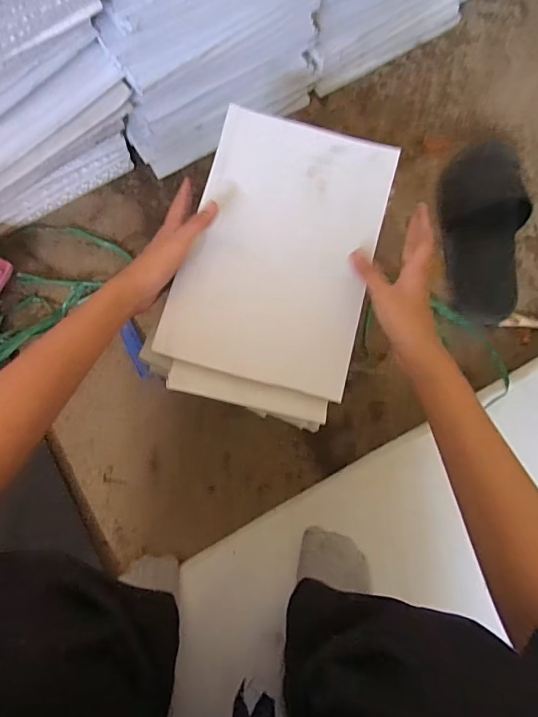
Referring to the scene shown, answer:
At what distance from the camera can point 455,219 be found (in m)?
0.697

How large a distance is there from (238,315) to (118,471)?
0.322 meters

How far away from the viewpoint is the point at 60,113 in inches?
18.74

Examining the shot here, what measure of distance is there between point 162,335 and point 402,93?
1.986 ft

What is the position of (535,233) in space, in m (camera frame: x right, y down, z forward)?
(0.389, -0.190, 0.735)

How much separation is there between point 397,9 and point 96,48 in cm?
46.1

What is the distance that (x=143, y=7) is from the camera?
0.428 meters

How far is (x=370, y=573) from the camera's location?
1.873 feet

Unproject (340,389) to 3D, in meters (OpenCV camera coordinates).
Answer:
(0.062, 0.028, 0.438)

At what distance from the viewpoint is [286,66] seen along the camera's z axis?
63.0cm

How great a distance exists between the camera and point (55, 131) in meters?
0.484

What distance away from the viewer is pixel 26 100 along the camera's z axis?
44.4cm

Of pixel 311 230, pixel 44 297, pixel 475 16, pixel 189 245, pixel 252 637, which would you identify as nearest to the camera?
pixel 189 245

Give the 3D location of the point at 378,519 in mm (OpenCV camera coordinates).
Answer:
(125, 193, 586)

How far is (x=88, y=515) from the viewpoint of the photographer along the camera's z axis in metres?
0.593

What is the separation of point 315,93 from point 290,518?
636mm

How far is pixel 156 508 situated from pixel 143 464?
61 mm

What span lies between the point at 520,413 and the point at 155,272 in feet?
1.787

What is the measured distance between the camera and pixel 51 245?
63.3cm

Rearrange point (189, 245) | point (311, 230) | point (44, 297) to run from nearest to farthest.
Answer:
point (189, 245) < point (311, 230) < point (44, 297)

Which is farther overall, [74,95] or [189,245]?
[74,95]

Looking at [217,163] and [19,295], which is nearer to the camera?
[217,163]

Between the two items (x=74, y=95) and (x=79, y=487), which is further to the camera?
(x=79, y=487)
